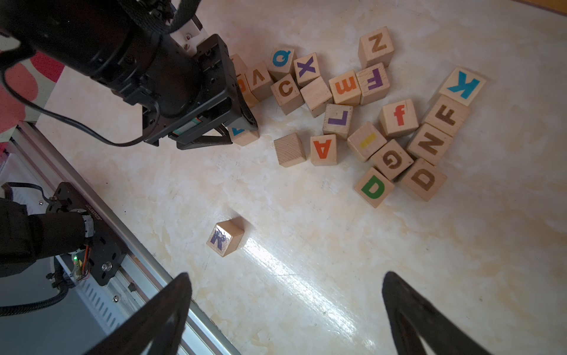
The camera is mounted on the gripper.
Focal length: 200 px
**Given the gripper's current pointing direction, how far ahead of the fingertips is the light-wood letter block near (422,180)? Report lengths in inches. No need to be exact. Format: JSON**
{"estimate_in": 4}

